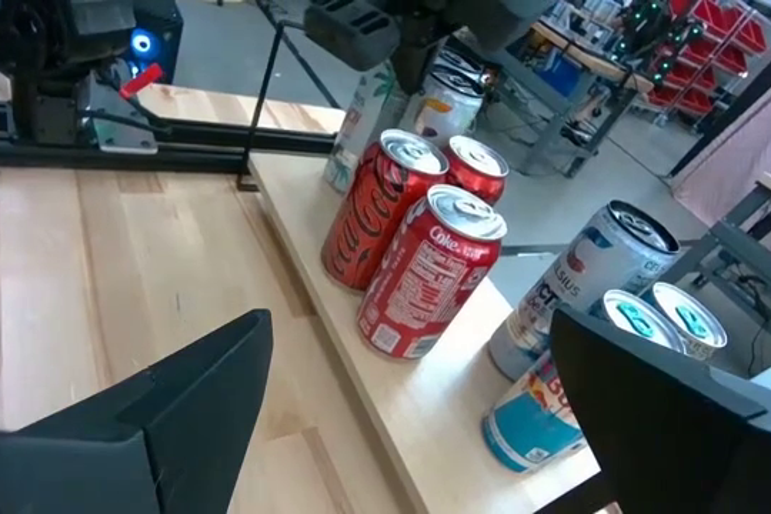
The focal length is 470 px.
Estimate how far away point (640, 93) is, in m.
3.00
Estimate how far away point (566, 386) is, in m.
0.10
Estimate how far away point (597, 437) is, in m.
0.09
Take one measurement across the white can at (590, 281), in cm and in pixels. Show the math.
True span ≈ 16.0 cm
Opposite edges: (502, 370), (653, 219)
Span in the image = √((653 - 502)² + (370 - 219)²) = 214 px
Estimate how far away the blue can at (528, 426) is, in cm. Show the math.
True span ≈ 5.5 cm
Opposite edges: (513, 385), (544, 465)
Span in the image = √((544 - 513)² + (465 - 385)²) = 86 px
Distance from the camera = focal length × true span / span in the image = 470 × 5.5 / 86 = 30.1 cm
